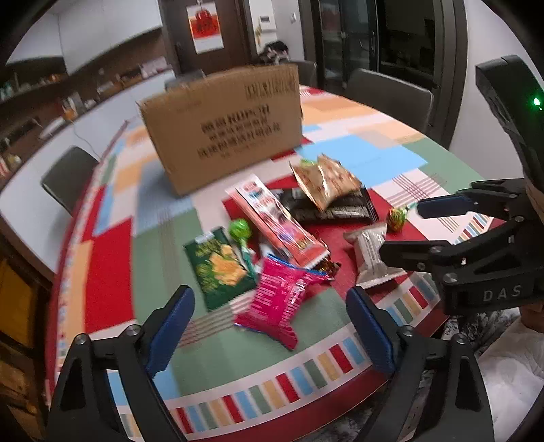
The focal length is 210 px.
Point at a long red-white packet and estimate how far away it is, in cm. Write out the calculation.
Location: (275, 224)
Edges: (265, 236), (289, 213)
Apparent span = √((289 − 265)² + (236 − 213)²) = 33 px
Real span ≈ 3.3 cm
Depth = focal length × real span ÷ apparent span = 210 × 3.3 ÷ 33 = 21.0 cm
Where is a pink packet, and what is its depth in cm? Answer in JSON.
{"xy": [281, 303], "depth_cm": 15.1}
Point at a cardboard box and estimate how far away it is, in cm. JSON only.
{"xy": [224, 129], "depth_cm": 26.1}
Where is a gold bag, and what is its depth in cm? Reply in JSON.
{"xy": [323, 180], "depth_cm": 21.2}
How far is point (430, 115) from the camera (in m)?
0.413
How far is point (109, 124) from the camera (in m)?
1.395
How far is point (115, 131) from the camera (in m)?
1.476
